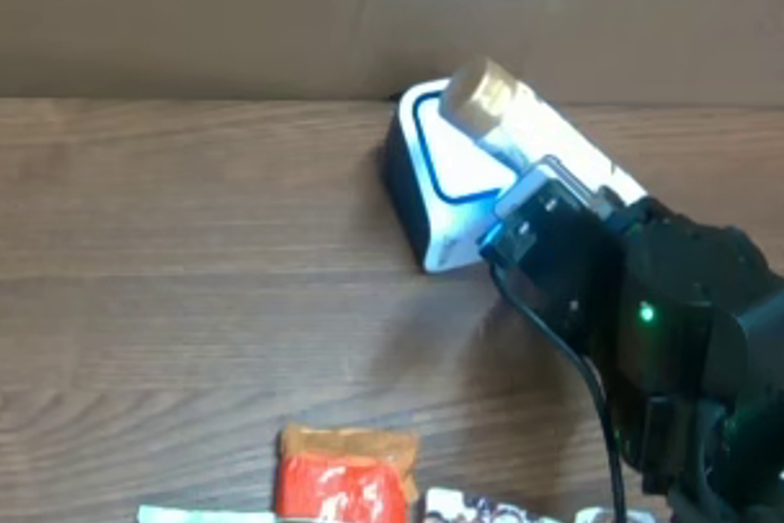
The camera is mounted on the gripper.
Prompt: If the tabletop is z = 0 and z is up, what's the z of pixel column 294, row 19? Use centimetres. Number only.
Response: 8.5

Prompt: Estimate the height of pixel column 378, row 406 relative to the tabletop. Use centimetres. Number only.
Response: 0.0

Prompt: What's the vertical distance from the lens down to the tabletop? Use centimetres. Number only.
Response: 56.2

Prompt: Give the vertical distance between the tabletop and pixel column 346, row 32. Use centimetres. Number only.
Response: 7.4

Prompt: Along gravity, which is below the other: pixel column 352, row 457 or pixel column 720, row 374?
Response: pixel column 352, row 457

